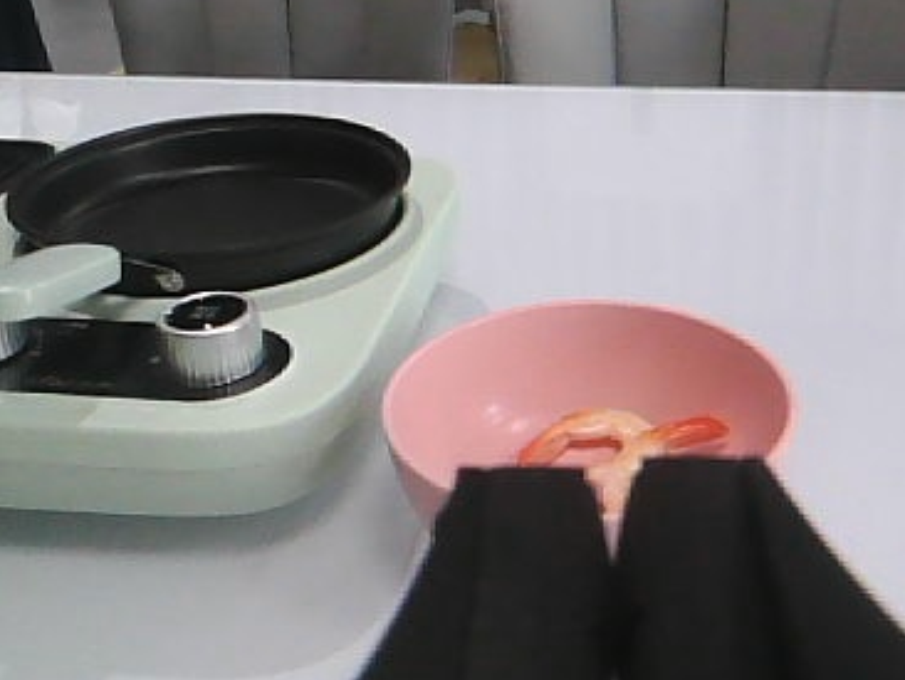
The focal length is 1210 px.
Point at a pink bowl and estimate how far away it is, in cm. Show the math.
Position in the image: (510, 372)
Edges: (387, 431), (769, 359)
Apparent size = sqrt((769 - 387)^2 + (431 - 359)^2) = 389 px
Real size: about 13.2 cm
Distance from the camera = focal length * real size / apparent size = 1210 * 13.2 / 389 = 41.1 cm
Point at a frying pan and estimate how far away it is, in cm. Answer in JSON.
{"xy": [231, 201], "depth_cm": 55.4}
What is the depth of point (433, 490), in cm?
35.0
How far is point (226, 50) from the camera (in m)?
1.78
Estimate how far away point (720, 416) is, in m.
0.42
